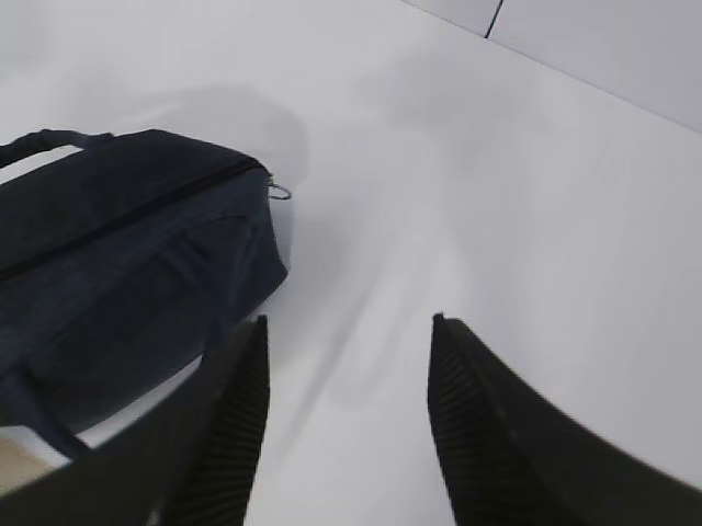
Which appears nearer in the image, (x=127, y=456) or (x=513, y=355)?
(x=127, y=456)

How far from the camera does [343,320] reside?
1.602 feet

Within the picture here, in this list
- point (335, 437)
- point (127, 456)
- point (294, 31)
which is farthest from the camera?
point (294, 31)

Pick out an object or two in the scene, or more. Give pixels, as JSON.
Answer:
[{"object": "zipper ring", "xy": [276, 192]}]

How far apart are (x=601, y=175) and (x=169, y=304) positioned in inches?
17.09

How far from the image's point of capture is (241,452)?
0.315 feet

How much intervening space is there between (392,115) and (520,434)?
0.512 meters

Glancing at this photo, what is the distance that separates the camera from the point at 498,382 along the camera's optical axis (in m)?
0.089

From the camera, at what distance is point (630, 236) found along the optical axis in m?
0.527

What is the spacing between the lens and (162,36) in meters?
0.579

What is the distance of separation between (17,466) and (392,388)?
12.27 inches

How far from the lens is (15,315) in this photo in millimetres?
293

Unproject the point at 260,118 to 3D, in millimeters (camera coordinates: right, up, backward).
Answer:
(-95, 128, -553)

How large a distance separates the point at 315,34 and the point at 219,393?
56.2cm

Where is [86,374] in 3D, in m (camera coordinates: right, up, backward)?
(-0.159, -0.078, -0.323)

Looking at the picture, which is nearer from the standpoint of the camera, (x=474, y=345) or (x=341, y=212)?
(x=474, y=345)

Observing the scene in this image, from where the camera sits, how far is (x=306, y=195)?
52.8cm

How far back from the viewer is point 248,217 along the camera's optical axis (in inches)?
14.50
